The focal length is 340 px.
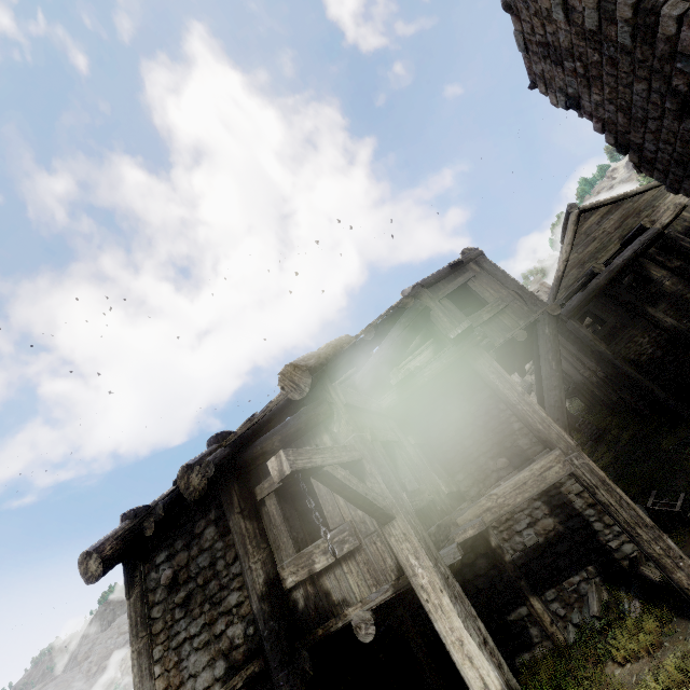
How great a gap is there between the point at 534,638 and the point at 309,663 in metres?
5.63

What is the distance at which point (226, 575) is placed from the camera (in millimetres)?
5414

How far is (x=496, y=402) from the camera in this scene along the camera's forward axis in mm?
8812

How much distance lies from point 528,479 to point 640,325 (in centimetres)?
1263

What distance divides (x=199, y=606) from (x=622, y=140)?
15187 millimetres

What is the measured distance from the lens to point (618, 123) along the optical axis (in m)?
9.54

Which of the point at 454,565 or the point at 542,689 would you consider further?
the point at 542,689

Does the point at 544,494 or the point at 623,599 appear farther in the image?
the point at 544,494

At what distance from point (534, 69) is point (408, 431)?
37.4ft

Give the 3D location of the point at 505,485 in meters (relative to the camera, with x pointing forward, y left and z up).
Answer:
(6.24, -2.89, -2.54)

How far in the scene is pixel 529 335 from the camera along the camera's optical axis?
33.3 ft

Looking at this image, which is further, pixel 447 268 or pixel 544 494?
pixel 447 268

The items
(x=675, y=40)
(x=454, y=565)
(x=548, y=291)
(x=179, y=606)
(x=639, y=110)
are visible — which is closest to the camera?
(x=454, y=565)

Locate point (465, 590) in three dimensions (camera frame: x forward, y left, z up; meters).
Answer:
(7.95, -2.77, -5.65)

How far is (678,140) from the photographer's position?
836 centimetres

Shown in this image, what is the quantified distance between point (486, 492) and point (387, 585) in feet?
16.0

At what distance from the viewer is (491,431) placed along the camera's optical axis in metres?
8.66

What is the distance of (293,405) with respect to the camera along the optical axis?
935cm

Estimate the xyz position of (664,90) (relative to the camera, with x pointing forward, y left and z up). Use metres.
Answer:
(7.42, -6.88, 5.49)

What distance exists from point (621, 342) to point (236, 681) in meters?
17.1

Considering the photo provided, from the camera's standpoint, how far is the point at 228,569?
5.44m

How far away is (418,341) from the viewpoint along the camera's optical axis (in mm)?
12656

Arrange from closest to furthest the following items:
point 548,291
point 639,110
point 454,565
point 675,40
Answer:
point 454,565, point 675,40, point 639,110, point 548,291
